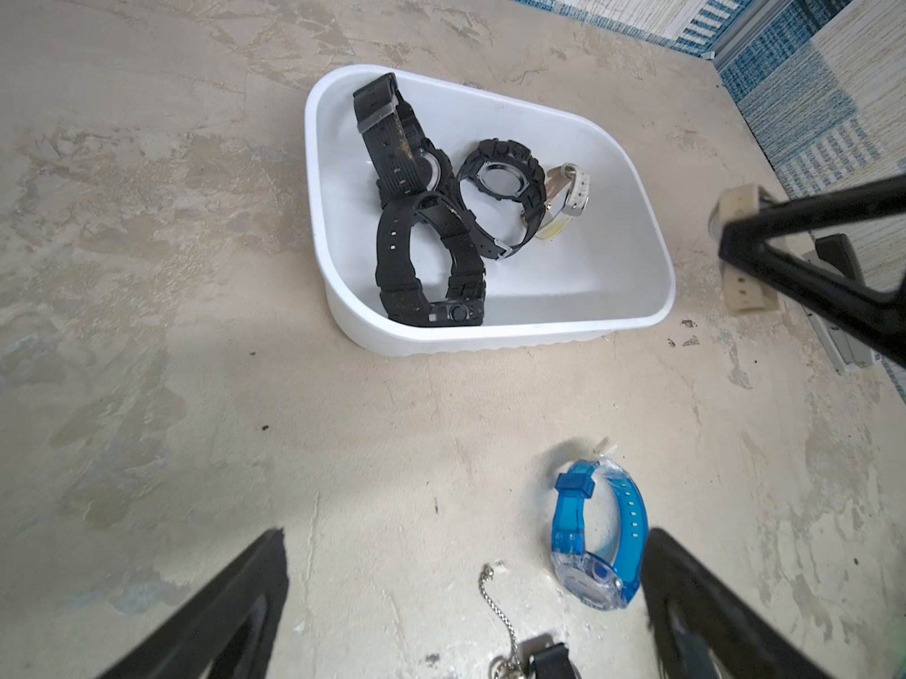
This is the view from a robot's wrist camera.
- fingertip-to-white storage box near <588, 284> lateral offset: right: 4.1 inches
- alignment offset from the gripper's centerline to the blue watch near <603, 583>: right: 2.9 inches, down: 4.6 inches
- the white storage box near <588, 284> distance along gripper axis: 9.6 inches
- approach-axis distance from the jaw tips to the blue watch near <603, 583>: 2.4 inches
